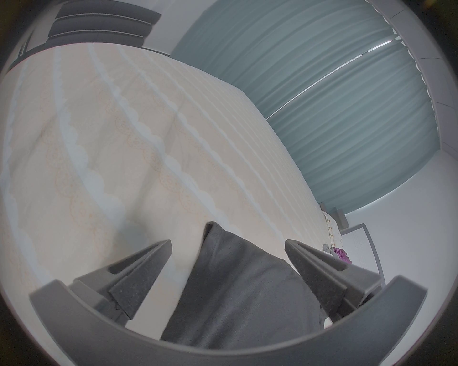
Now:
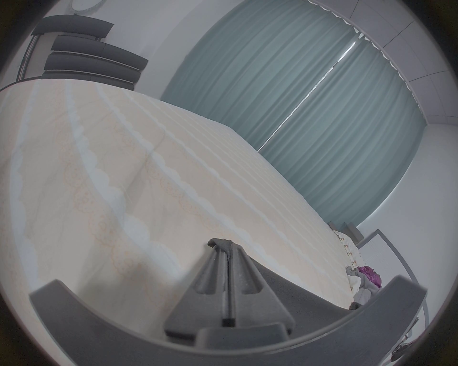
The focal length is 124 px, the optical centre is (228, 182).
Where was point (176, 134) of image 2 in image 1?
[193, 96]
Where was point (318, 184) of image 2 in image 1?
[319, 164]
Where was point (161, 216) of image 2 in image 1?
[187, 157]
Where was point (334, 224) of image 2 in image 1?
[325, 205]
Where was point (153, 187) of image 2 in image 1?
[181, 138]
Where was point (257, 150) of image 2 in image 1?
[266, 118]
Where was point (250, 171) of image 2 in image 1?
[254, 137]
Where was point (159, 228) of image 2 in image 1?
[186, 165]
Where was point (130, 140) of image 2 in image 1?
[160, 100]
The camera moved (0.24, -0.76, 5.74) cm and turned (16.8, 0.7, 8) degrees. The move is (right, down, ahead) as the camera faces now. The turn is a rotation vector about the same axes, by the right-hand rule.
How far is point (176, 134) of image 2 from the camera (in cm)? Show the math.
Match in image 1: (193, 96)
Lens distortion: too large to triangulate
Depth ≈ 23.8 cm
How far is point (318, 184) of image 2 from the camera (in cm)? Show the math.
Match in image 1: (319, 164)
Lens distortion: too large to triangulate
Depth ≈ 120.8 cm
